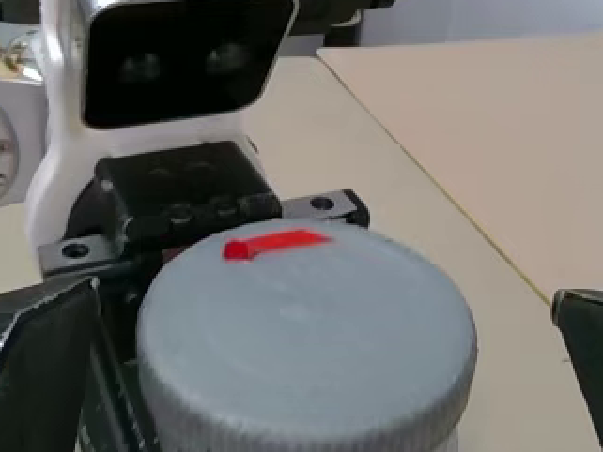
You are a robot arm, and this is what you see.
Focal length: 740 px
- From the camera, how far is the grey ribbed lid at pixel (307, 329), in millimeters?
- 100 mm
- Is the distance from the camera to pixel (51, 32) greater than the distance to pixel (386, 150)?
- nope
- How far does pixel (278, 23) lie from the point of view of this shot, in millimeters?
- 142 mm
